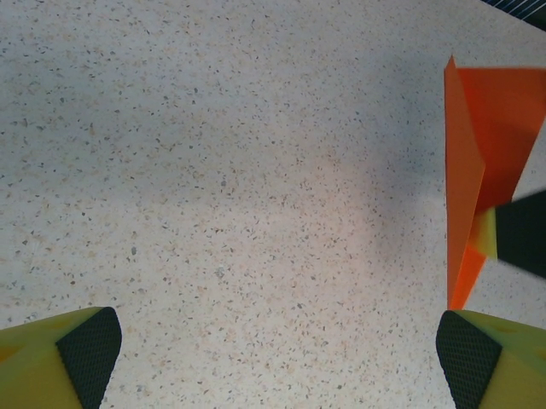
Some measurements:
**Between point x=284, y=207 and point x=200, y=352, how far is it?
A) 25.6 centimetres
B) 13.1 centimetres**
B)

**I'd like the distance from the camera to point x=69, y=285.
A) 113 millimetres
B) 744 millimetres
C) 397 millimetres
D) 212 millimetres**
D)

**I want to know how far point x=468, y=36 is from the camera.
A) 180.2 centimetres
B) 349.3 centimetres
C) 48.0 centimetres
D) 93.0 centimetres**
C)

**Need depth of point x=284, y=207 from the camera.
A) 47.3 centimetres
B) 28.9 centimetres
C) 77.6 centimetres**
B)

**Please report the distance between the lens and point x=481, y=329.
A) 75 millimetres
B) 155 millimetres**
A)

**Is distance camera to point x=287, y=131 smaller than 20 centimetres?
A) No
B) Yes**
A)

